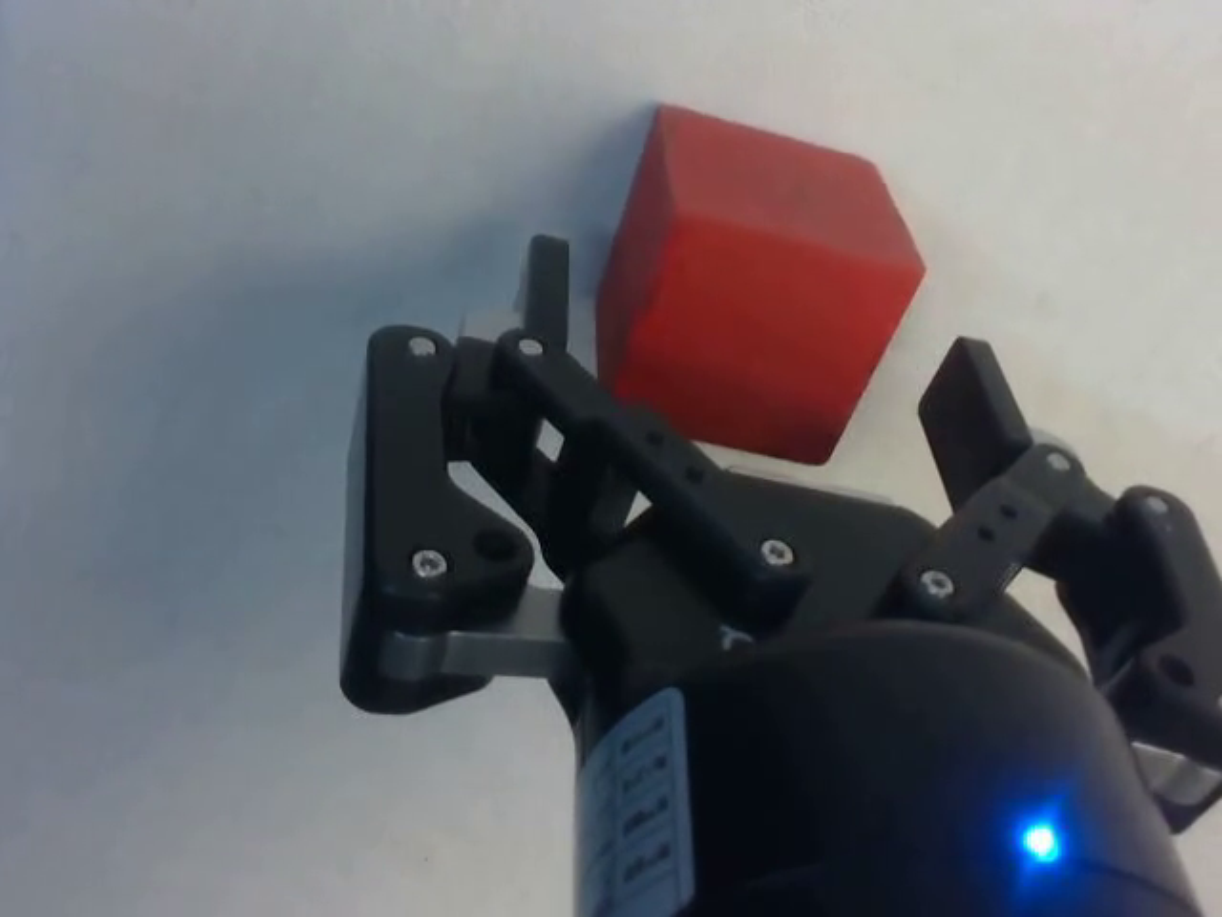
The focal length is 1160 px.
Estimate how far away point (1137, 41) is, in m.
0.239
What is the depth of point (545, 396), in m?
0.177
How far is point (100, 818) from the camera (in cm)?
39.2
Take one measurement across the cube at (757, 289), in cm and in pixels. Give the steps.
Physical size ≈ 6.6 cm
Edge pixels: (708, 441), (806, 144)
Apparent size = √((806 − 708)² + (441 − 144)²) = 313 px
